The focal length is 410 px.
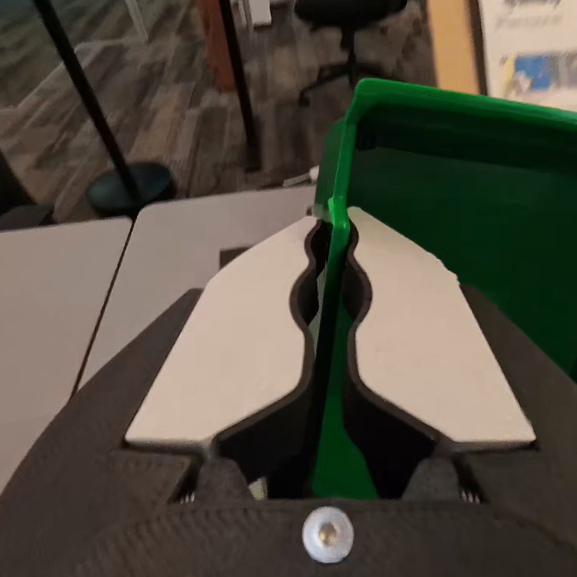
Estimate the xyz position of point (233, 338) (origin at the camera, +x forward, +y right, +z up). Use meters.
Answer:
(0.084, -0.010, -0.009)

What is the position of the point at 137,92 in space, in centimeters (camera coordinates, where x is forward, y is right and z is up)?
(278.9, -101.5, 134.0)

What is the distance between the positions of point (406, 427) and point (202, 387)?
1.38 inches

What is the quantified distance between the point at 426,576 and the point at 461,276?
195 mm

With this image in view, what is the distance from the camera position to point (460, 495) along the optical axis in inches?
2.34

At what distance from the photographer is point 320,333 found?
0.131 meters

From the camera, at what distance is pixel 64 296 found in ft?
1.930

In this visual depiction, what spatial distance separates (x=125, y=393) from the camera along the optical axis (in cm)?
7.5

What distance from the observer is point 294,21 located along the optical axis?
3.608m

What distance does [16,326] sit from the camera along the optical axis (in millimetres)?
565

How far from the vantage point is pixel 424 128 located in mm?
159

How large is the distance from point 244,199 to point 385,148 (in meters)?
0.511

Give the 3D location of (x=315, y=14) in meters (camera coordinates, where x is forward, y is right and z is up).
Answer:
(1.924, 0.136, 1.378)

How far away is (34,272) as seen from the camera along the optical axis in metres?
0.631

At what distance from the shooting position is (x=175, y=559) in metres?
0.052
